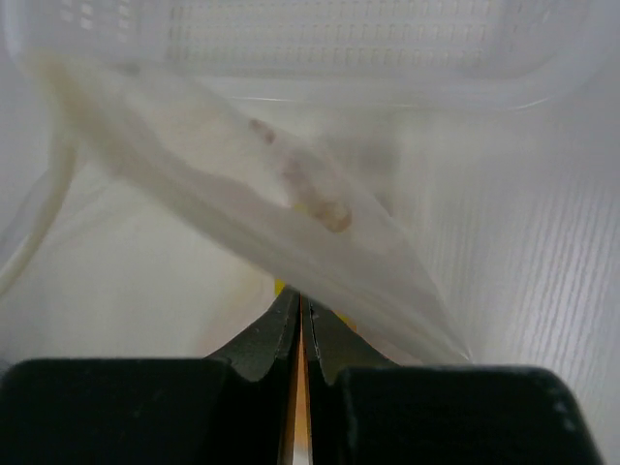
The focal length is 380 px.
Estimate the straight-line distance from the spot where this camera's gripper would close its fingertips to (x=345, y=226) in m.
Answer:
0.139

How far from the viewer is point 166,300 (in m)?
0.355

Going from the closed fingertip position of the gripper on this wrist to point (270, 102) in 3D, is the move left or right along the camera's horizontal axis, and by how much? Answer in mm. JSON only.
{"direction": "left", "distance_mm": 27}

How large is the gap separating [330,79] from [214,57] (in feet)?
0.347

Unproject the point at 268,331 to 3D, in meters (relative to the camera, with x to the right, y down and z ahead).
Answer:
(-0.010, 0.023, 0.092)

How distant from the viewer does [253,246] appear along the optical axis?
1.005ft

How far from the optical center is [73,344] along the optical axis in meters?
0.410

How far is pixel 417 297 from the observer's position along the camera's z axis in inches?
10.48

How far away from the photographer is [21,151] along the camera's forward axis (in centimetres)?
41.8

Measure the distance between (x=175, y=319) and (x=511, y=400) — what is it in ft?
1.167

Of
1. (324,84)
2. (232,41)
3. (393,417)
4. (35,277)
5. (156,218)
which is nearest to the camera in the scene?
(393,417)

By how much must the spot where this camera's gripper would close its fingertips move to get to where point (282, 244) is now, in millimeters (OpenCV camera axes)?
(-18, -13, 148)

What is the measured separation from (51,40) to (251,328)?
11.13 inches

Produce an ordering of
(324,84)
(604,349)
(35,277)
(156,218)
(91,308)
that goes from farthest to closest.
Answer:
1. (35,277)
2. (91,308)
3. (156,218)
4. (324,84)
5. (604,349)

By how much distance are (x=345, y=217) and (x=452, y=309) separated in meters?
0.099

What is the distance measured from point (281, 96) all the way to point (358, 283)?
0.156 m

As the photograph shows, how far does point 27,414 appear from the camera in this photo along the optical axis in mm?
31

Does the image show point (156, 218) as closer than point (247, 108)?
No

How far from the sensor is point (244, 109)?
0.308 metres

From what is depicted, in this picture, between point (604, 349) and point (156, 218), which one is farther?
point (156, 218)

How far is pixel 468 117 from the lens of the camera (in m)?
0.247

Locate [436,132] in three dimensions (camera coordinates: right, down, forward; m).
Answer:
(0.085, -0.070, 0.255)

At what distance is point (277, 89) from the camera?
296 mm

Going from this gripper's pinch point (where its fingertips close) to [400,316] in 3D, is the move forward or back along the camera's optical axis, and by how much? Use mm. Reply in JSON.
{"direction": "forward", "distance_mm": 118}

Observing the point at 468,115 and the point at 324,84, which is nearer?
the point at 468,115

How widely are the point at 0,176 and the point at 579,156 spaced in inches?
22.09

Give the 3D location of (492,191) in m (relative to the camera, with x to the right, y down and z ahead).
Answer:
(0.119, -0.029, 0.245)
